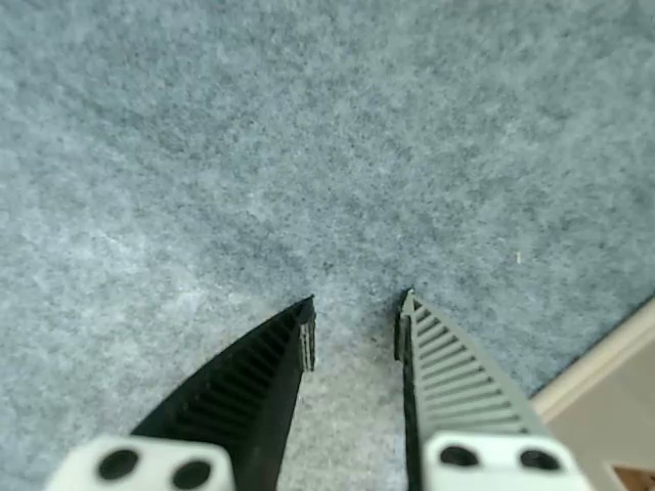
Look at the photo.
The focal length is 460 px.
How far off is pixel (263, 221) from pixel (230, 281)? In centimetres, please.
~1.9 centimetres
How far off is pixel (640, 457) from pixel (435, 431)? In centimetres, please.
~6.0 centimetres
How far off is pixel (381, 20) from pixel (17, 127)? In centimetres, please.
~8.5 centimetres
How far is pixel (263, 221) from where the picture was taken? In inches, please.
~4.4 inches
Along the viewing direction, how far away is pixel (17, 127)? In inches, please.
~4.2 inches
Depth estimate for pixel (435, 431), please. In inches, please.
~3.1 inches
